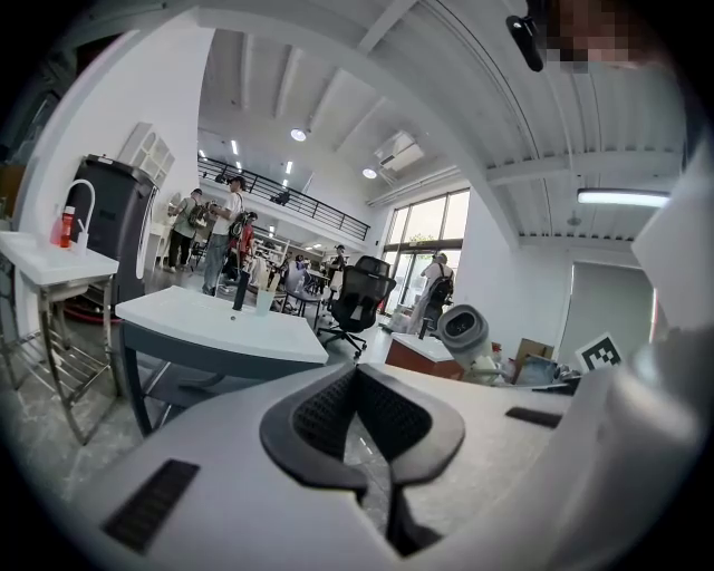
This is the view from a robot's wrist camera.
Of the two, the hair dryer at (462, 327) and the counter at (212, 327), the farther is the counter.
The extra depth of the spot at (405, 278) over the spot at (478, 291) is 7.9 ft.
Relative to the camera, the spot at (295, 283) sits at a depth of 7.0 ft.
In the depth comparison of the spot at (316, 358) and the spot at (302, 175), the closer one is the spot at (316, 358).
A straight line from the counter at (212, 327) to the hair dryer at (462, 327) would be 2.2 ft long.
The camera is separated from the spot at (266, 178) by 17.2 ft.
